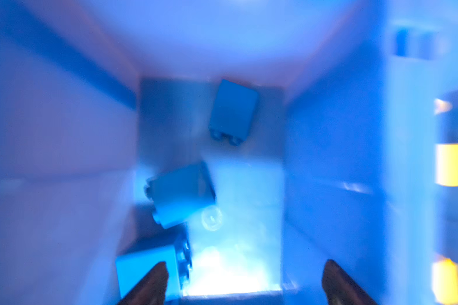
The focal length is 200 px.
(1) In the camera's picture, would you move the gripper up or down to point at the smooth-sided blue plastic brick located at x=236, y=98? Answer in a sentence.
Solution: In the camera picture, the jaws need to travel toward the smooth-sided blue plastic brick located at x=236, y=98 by going up.
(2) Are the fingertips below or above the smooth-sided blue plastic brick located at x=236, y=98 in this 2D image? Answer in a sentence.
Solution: The fingertips appear below the smooth-sided blue plastic brick located at x=236, y=98 in the 2D image.
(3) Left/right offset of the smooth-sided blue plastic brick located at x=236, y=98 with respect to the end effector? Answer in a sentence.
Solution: The lateral offset of the smooth-sided blue plastic brick located at x=236, y=98 from the gripper fingertips is 0.2 inches left.
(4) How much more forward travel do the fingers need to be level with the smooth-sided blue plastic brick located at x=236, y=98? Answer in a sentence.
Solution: Looking down the gripper's axis, the fingertips are behind the smooth-sided blue plastic brick located at x=236, y=98 by 3.8 inches.
